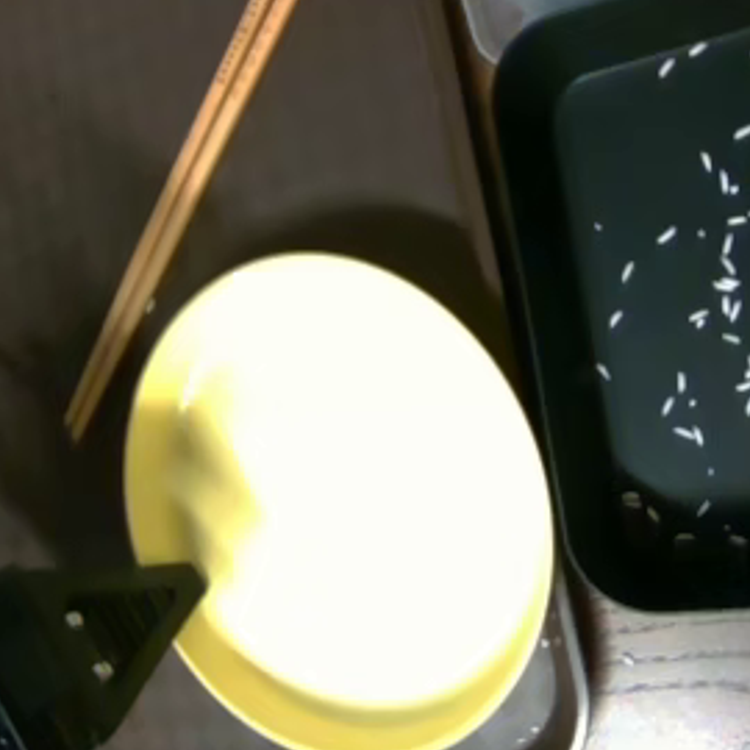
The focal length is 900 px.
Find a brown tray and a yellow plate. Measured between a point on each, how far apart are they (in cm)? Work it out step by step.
Brown tray: pixel (56, 23), depth ≈ 41.6 cm
Yellow plate: pixel (334, 462), depth ≈ 35.3 cm
Gap in the image plane ≈ 23.5 cm
Depth gap = 41.6 - 35.3 = 6.3 cm
Total distance = √(gap in the image plane² + depth gap²) = √(23.5² + 6.3²) = 24.3 cm
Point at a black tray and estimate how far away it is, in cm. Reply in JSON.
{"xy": [587, 118], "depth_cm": 31.7}
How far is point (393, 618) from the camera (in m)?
0.344
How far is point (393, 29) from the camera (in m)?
0.346
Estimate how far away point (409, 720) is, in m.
0.338
